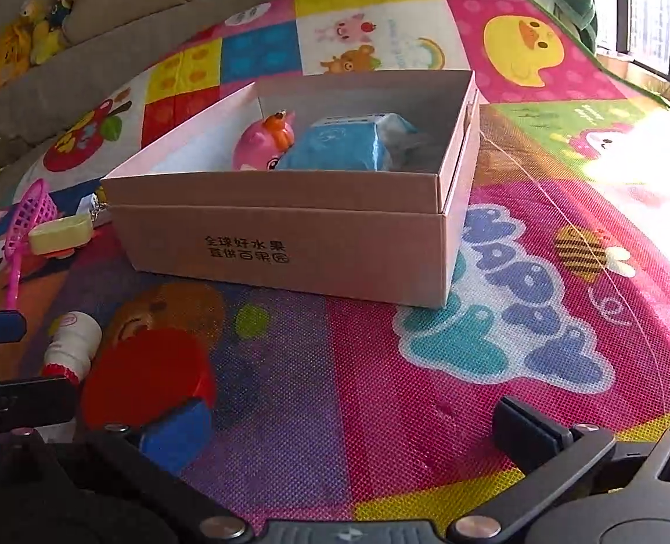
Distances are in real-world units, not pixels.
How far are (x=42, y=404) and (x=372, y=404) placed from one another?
0.427 ft

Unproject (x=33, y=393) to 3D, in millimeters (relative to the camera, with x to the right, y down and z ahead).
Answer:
(-113, 43, 127)

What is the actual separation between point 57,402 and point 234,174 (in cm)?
12.4

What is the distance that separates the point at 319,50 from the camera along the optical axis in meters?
0.482

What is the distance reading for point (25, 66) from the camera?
46.31 inches

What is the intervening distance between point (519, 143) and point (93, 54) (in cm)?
132.4

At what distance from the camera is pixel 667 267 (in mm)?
195

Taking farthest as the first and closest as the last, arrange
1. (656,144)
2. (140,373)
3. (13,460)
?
(656,144), (140,373), (13,460)

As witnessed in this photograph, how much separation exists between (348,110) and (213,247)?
189mm

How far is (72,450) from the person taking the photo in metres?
0.077

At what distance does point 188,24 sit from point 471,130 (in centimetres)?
114.3

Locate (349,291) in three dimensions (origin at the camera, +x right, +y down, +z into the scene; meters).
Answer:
(0.007, 0.009, 0.213)

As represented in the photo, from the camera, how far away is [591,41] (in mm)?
1162

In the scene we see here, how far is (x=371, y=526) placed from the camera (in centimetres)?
5.5

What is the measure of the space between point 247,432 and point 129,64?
4.337 feet

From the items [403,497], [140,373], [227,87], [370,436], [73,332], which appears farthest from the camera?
[227,87]

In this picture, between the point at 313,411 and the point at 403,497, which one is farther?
the point at 313,411

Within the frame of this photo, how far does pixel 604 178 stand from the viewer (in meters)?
0.295

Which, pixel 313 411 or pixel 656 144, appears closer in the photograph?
pixel 313 411

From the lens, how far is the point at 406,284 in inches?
7.83

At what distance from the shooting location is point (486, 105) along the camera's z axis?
435mm

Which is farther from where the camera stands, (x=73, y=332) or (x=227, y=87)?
(x=227, y=87)

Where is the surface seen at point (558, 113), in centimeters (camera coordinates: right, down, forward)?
(24.4, -17.8, 40.9)
